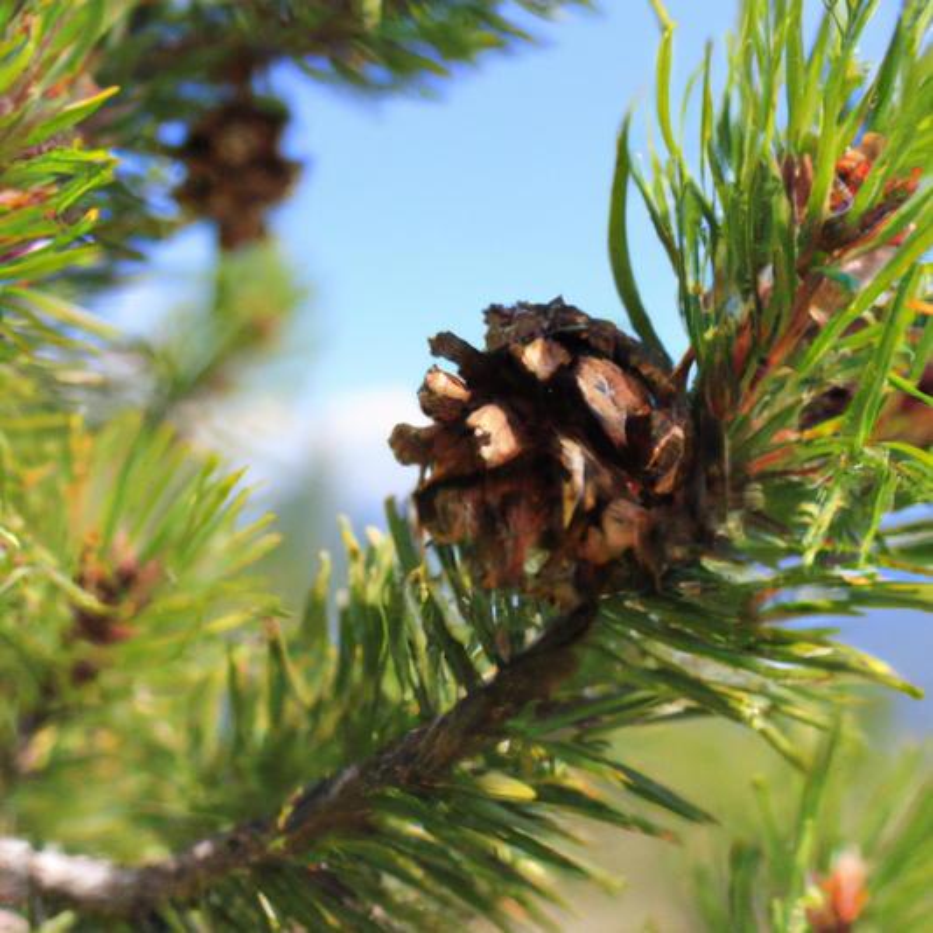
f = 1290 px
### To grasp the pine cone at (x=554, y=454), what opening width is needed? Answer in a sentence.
I'd say 4.5 cm.

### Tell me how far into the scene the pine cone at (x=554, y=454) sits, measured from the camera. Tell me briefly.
Maybe 17.2 cm.

